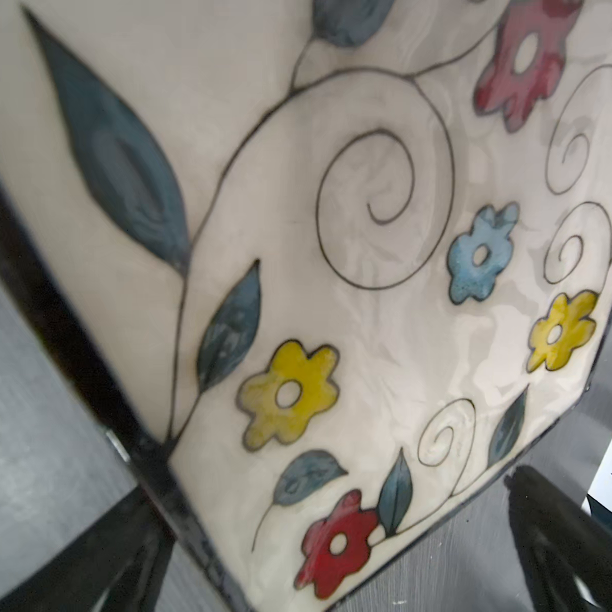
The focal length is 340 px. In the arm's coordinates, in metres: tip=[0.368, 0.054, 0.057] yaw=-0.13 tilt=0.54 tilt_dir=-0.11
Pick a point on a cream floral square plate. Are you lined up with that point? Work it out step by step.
Cream floral square plate: pixel (330, 198)
Where the gripper would land: (304, 437)
Offset right in the picture ≈ 0.011 m
Offset up in the picture ≈ 0.070 m
Picture right, in the arm's axes = (cos(yaw), sin(yaw)) = (cos(-0.13), sin(-0.13)) = (0.992, -0.130)
Picture up, in the arm's axes = (-sin(yaw), cos(yaw)) = (0.130, 0.992)
Move = offset right · picture right + offset up · picture up = 0.011 · (0.992, -0.130) + 0.070 · (0.130, 0.992) = (0.020, 0.068) m
Goal = tip + move = (0.368, 0.054) + (0.020, 0.068) = (0.388, 0.122) m
Length of the move = √(0.020² + 0.068²) = 0.071 m
Lined up (within 0.02 m)? 0.071 ≥ 0.02, so no
